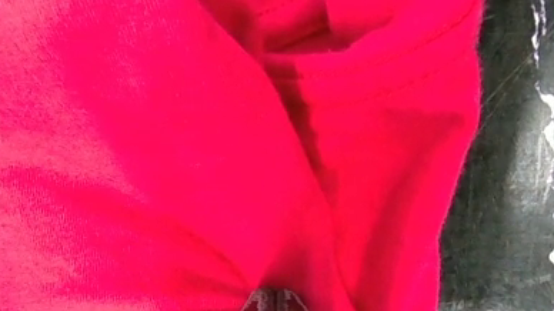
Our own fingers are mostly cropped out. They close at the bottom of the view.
How much lateral travel brings the tool tip in line with the t-shirt at column 33, row 140, in cm?
The TCP must translate sideways to align with the t-shirt at column 33, row 140, by 5.6 cm to the left.
If we only count the gripper's forward direction, how far is the t-shirt at column 33, row 140 from the fingertips, in cm?
Along where the gripper points, the separation between its tips and the t-shirt at column 33, row 140 is 1.8 cm.
